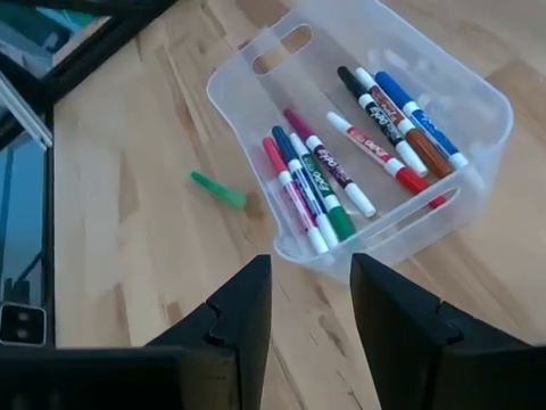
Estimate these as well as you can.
* **measured fingertip distance to the green marker @ <229, 194>:** 9.5 inches
* **measured fingertip distance to the clamped marker @ <269, 144>:** 9.3 inches
